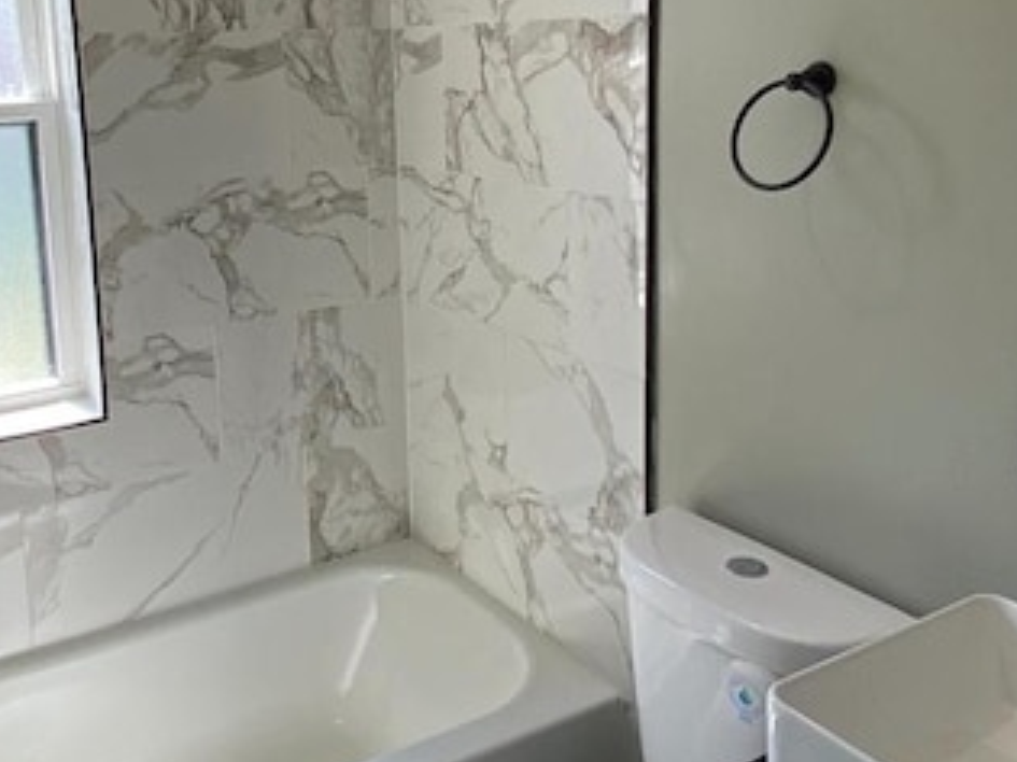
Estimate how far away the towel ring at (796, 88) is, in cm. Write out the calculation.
Edges: (784, 73), (784, 195)
True size ≈ 17.1 cm
Size in the image = 195 - 73 = 122 px
Focal length ≈ 1160 px
Depth = focal length × true size / size in the image = 1160 × 17.1 / 122 = 162.6 cm
